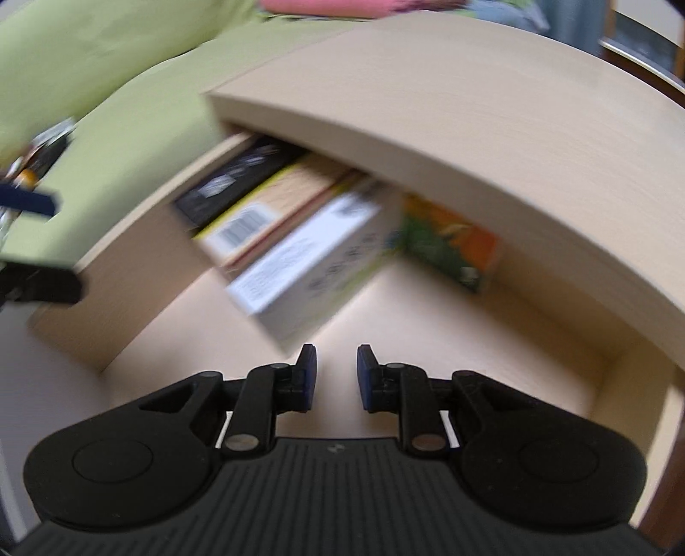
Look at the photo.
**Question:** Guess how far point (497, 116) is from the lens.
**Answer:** 13.1 cm.

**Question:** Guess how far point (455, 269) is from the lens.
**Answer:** 21.6 cm.

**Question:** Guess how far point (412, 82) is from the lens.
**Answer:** 16.1 cm.

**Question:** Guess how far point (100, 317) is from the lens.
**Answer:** 21.0 cm.

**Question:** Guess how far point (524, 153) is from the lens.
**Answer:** 11.2 cm.

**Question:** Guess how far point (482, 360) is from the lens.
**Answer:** 19.0 cm.

